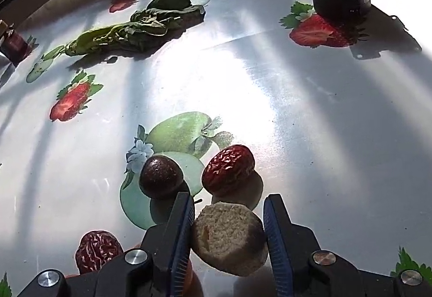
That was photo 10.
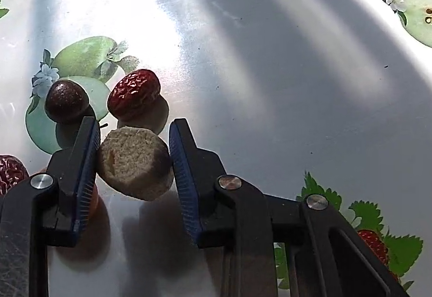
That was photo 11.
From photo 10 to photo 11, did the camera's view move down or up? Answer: Down.
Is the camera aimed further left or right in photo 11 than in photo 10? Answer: Right.
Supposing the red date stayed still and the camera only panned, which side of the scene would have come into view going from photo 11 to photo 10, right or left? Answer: Left.
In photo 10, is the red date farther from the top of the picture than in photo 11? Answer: Yes.
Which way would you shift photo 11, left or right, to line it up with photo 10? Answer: Right.
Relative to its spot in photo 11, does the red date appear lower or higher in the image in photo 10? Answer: Lower.
